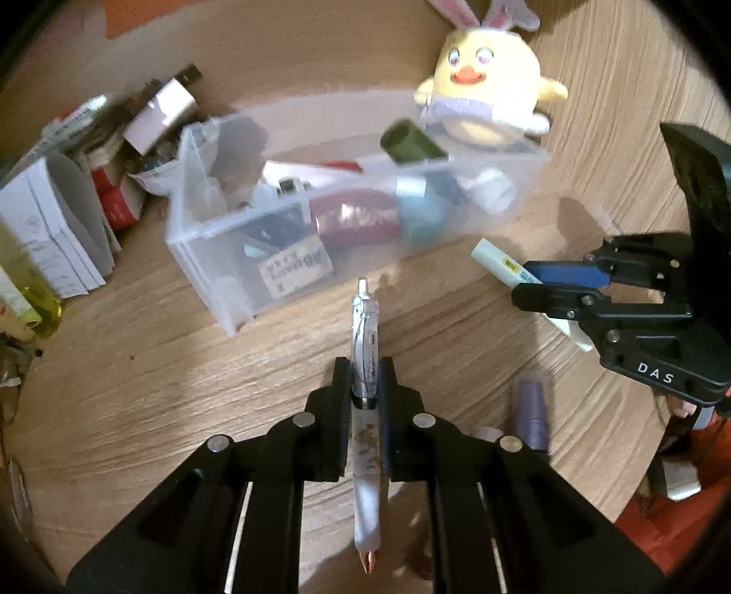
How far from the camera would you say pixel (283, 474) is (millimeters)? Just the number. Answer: 55
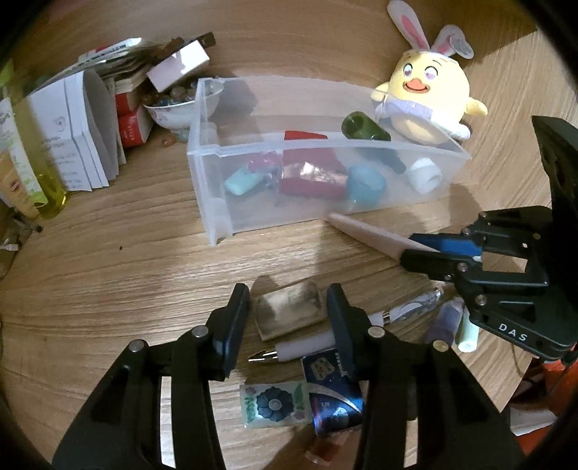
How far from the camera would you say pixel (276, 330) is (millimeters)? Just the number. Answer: 118
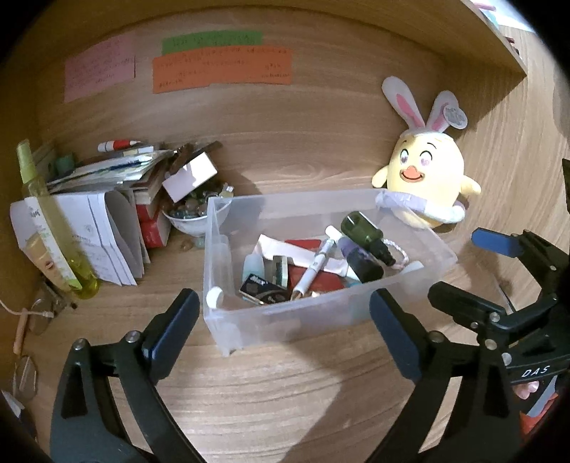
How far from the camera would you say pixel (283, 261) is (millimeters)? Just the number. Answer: 243
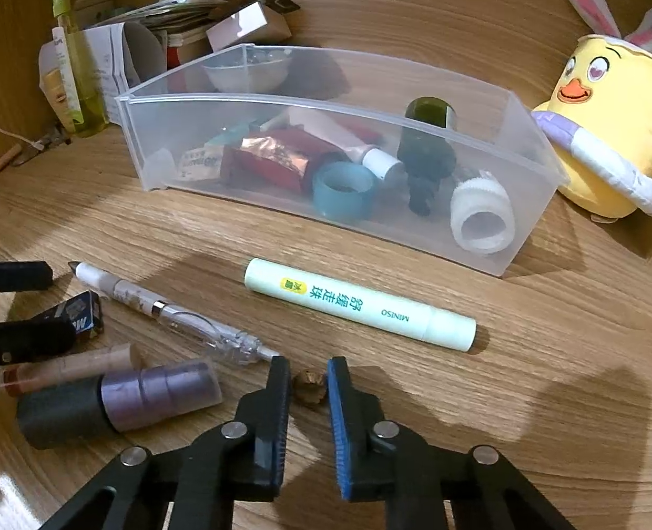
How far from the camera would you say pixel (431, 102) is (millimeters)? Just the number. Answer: 208
